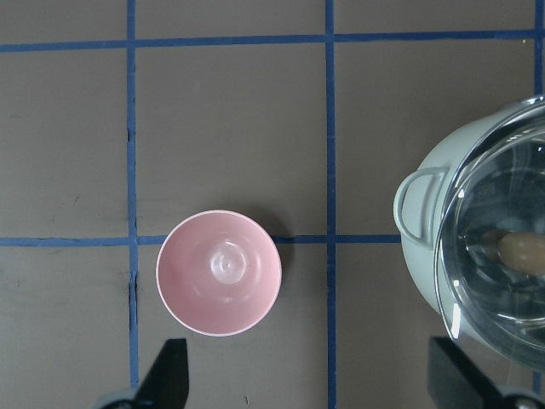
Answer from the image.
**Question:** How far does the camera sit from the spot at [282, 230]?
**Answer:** Approx. 473 mm

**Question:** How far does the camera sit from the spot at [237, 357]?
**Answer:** Approx. 476 mm

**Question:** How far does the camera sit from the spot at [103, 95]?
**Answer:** Approx. 481 mm

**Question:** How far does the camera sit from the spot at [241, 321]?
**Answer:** Approx. 431 mm

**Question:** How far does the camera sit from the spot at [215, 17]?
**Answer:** Approx. 474 mm

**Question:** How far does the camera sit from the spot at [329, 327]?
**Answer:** Approx. 471 mm

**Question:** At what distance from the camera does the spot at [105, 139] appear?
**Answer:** Approx. 481 mm

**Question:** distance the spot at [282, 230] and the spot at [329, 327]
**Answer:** Approx. 129 mm

